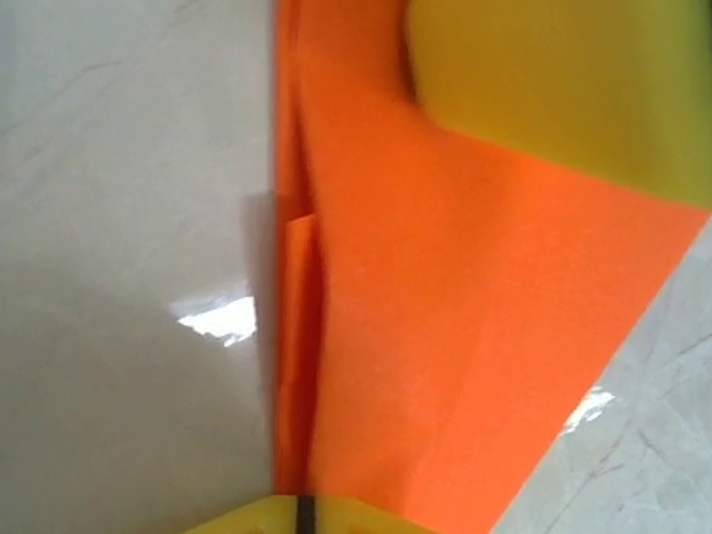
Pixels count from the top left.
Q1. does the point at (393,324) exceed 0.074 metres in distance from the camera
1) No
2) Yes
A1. 2

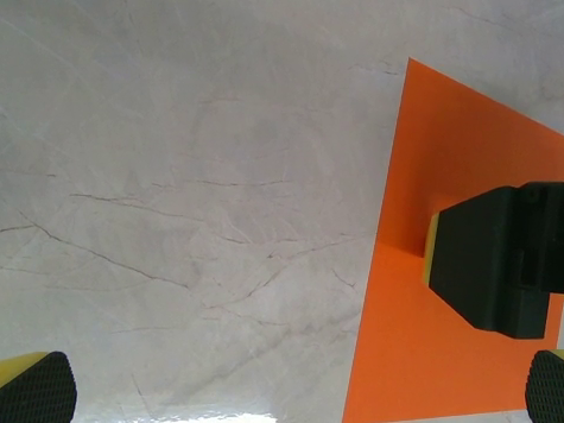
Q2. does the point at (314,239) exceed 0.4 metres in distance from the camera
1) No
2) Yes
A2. 1

